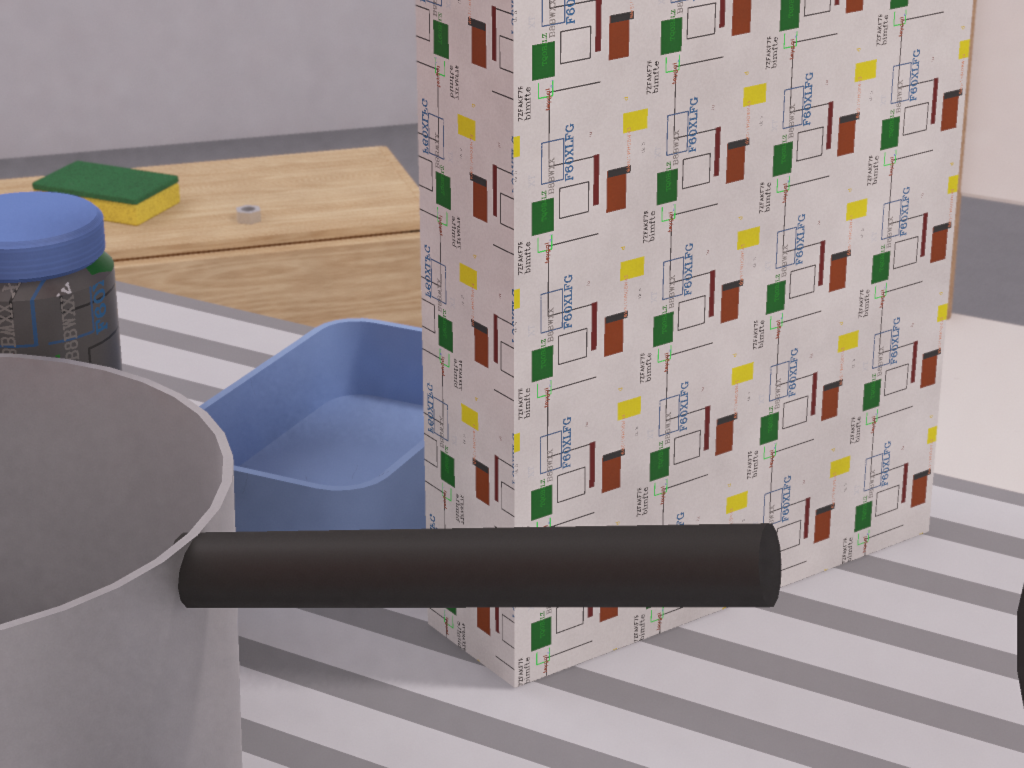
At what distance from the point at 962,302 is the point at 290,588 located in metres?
2.897

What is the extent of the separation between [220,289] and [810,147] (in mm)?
1089

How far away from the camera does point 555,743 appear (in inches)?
28.84

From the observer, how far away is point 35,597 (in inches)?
30.52

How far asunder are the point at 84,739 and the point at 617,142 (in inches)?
10.03

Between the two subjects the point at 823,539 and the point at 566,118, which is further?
the point at 823,539

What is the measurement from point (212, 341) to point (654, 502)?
0.345 metres

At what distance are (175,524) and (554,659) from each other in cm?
14.2

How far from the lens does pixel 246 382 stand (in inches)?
35.97

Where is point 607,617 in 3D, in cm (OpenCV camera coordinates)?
(3.4, 8.3, 77.9)

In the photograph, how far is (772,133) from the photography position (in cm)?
74.8

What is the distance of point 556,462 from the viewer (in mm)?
739

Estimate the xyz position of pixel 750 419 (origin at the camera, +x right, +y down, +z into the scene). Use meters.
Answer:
(0.086, 0.013, 0.788)

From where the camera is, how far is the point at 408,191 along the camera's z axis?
6.242 ft

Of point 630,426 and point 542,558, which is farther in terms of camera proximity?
point 630,426

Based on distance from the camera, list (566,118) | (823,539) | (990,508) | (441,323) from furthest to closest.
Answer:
(990,508) → (823,539) → (441,323) → (566,118)

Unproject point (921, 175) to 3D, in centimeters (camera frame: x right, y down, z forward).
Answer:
(14.9, -7.6, 79.9)

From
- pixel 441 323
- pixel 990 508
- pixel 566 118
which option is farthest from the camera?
pixel 990 508

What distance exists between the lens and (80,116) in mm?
4075

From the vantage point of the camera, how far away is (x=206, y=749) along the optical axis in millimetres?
652

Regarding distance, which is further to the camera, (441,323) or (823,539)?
(823,539)

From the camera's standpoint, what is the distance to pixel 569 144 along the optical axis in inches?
27.45

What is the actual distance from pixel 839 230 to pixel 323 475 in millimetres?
251
